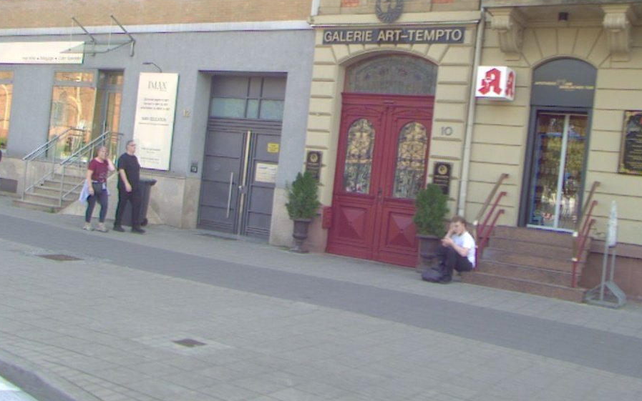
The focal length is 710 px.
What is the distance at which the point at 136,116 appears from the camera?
17.2 meters

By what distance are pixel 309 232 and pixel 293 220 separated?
52 cm

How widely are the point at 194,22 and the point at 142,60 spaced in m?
1.76

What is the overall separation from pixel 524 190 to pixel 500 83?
188cm

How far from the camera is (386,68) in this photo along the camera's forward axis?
1395cm

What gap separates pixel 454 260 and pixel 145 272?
471cm

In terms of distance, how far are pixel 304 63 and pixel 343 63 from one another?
0.95 meters

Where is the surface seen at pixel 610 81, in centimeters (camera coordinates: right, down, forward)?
(477, -190, 1158)

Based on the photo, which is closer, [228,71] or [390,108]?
[390,108]

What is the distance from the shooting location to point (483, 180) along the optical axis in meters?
12.7

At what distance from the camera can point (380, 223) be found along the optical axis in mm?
13905

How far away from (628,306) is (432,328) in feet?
16.2

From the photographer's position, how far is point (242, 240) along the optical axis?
1532cm

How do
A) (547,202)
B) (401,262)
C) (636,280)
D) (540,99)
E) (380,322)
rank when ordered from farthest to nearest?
(547,202)
(401,262)
(540,99)
(636,280)
(380,322)

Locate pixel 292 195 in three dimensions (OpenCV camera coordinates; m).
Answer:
(-0.56, -0.10, 13.91)

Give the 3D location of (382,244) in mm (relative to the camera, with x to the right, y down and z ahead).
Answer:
(1217, 827, 13901)

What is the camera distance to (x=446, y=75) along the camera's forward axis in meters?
12.9

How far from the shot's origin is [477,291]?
35.0 ft

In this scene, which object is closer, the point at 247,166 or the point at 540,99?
the point at 540,99

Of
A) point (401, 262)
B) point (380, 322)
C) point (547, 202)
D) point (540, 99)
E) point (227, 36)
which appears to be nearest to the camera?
point (380, 322)

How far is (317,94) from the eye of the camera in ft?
47.1

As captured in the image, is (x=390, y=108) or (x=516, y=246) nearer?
(x=516, y=246)

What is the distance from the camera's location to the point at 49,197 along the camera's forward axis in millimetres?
16431
